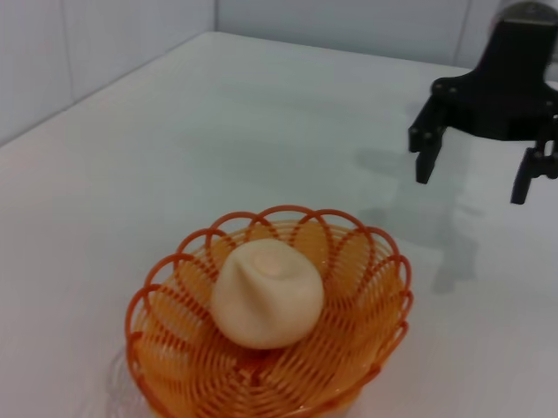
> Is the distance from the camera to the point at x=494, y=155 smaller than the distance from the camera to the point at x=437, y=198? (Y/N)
N
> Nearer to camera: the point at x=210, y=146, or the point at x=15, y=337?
The point at x=15, y=337
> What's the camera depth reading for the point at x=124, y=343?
30.6 cm
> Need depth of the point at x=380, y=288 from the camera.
32.0 cm
